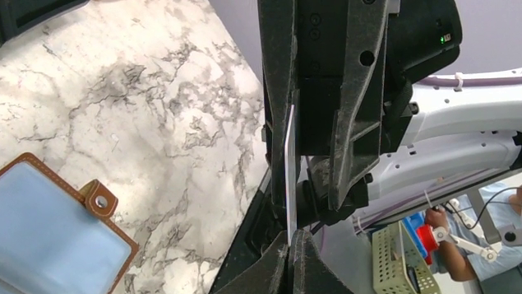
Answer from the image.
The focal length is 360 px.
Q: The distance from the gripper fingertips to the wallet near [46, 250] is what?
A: 17.9 cm
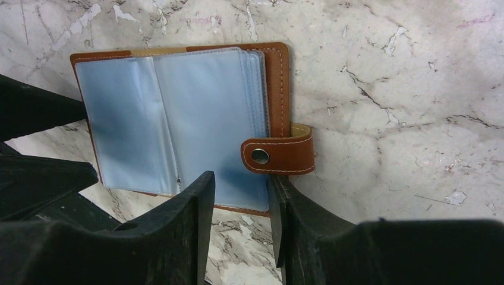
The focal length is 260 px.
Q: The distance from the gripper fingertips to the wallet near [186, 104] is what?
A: 5.4 cm
